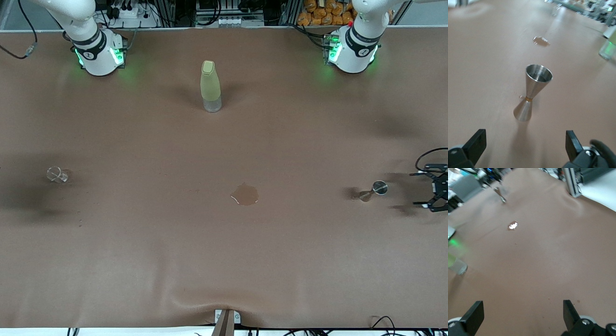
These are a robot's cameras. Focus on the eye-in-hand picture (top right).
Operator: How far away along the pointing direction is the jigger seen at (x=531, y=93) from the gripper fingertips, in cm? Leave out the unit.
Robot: 4.8
